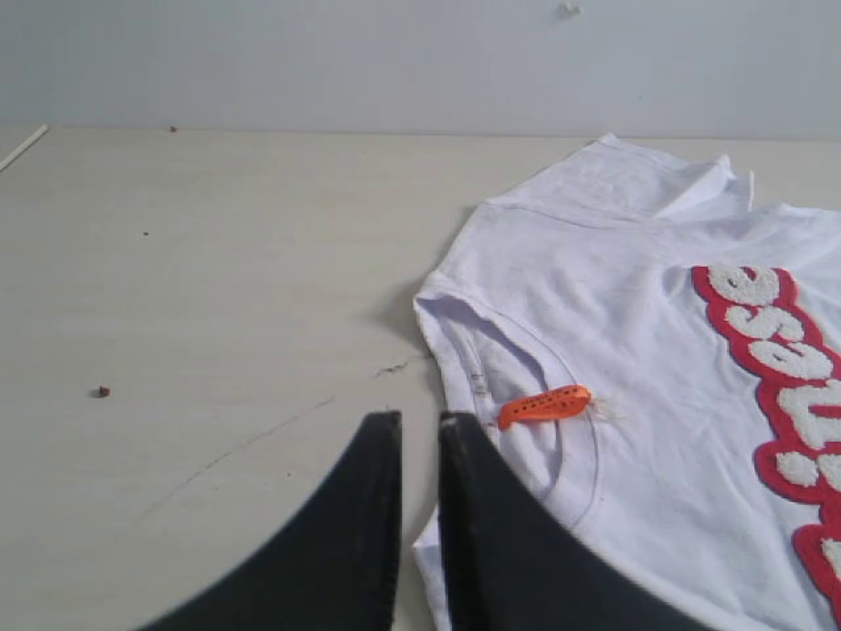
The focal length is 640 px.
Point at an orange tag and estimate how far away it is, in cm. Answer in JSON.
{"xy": [542, 406], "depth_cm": 34.5}
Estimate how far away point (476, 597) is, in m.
0.086
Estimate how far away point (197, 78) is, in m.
0.645
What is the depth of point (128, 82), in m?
0.647
